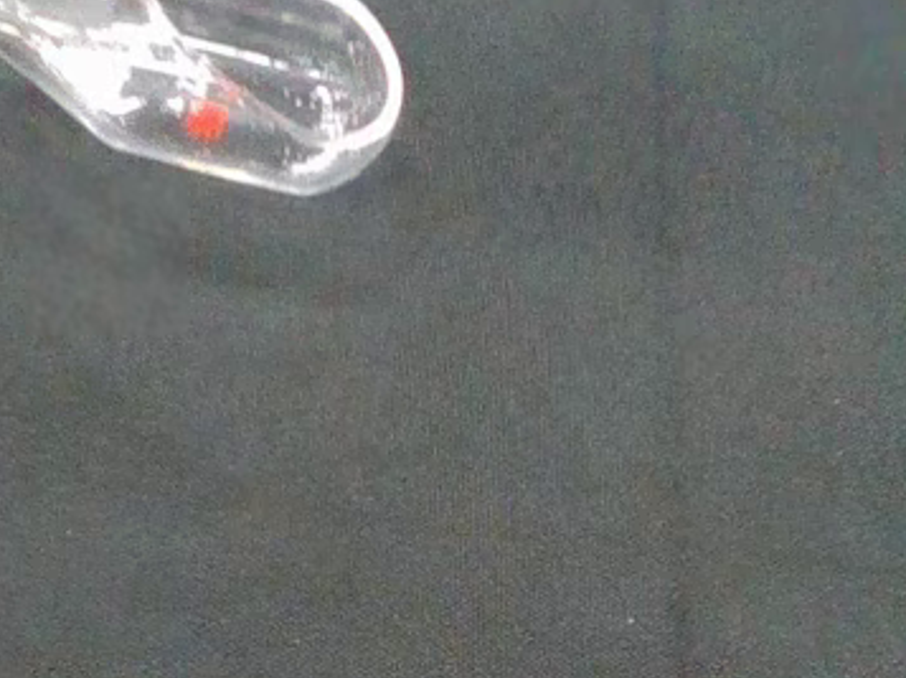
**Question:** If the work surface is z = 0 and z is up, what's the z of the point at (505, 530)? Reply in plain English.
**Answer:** Relative to the work surface, the height of the point at (505, 530) is 0.0 in.

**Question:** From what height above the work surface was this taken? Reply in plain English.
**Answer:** The camera is 8.6 in above the work surface.

